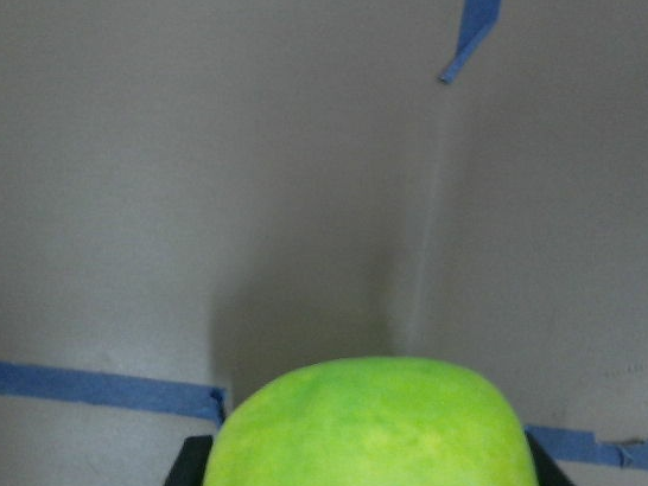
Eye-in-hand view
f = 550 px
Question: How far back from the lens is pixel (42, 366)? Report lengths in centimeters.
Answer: It's about 15.5 cm away.

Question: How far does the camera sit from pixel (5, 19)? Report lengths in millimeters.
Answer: Depth: 148 mm.

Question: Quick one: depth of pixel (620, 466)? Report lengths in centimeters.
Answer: About 16.3 cm.

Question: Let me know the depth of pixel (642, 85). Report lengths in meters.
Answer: About 0.155 m.

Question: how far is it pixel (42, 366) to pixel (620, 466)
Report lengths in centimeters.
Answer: roughly 17.2 cm

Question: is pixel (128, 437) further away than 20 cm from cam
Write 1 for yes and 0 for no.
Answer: 0

